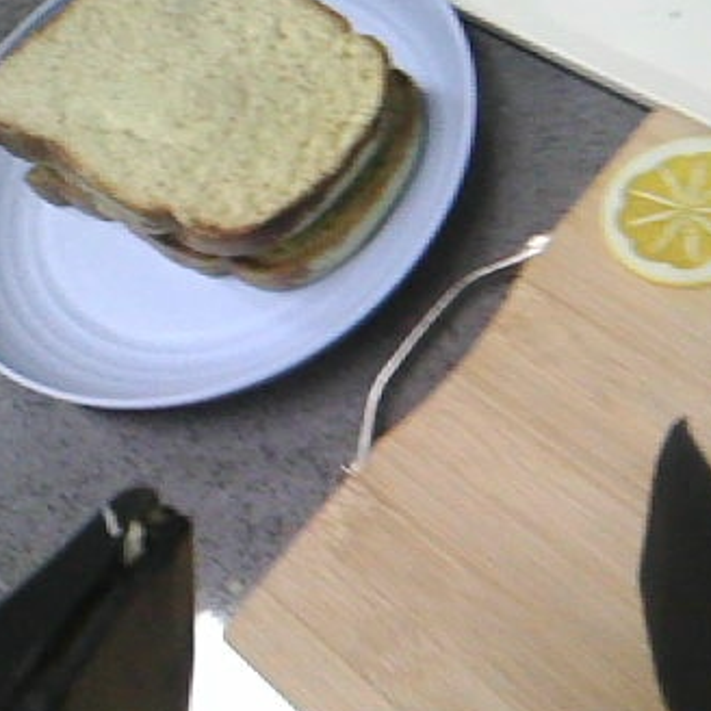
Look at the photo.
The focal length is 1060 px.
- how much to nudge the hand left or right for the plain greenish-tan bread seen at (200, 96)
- Left: 7 cm
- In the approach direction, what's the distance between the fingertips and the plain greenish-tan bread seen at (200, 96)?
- 28 cm
